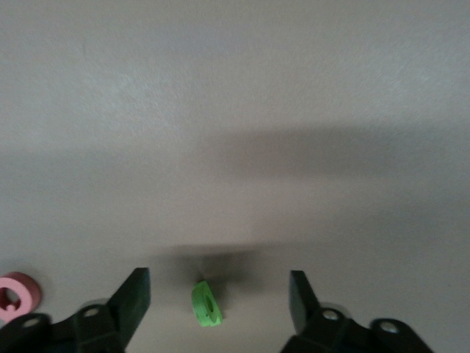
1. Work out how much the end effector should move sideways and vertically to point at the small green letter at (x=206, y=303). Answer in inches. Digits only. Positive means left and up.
0.4, -0.8
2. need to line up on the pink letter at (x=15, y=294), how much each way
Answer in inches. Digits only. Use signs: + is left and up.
5.7, -0.8
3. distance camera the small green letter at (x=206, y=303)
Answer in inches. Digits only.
7.3
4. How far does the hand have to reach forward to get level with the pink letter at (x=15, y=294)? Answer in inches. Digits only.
1.2
